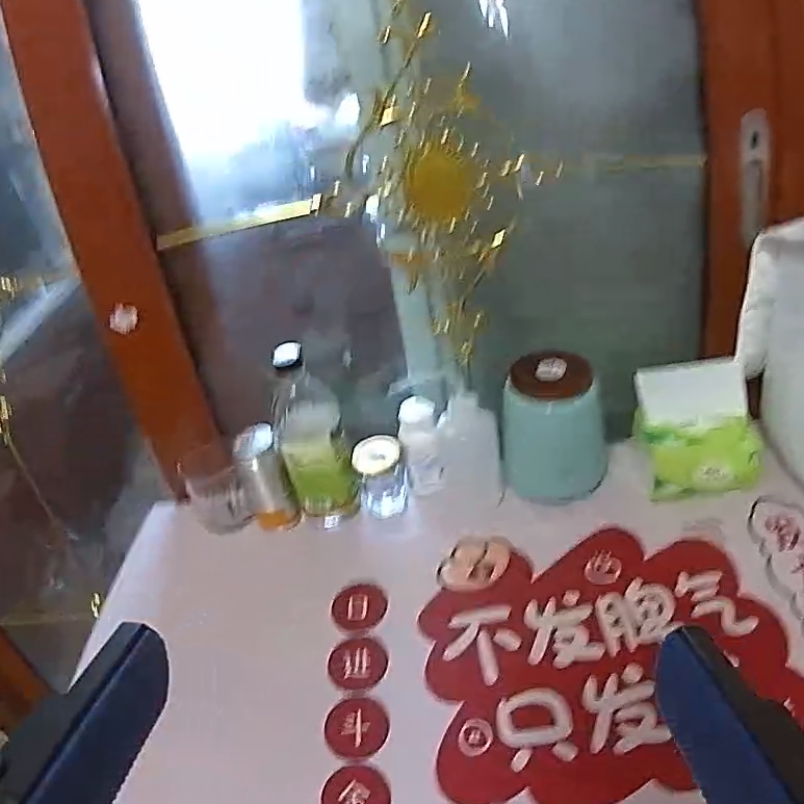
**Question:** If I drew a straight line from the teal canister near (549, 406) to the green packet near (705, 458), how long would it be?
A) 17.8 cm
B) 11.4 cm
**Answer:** A)

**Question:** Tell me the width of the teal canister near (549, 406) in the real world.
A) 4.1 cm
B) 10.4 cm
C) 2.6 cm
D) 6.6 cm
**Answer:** B)

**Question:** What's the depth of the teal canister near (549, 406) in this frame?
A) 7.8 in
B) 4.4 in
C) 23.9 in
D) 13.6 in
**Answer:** C)

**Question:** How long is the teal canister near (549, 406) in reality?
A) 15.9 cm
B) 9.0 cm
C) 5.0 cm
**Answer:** A)

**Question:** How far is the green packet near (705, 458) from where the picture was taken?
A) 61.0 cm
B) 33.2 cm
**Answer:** A)

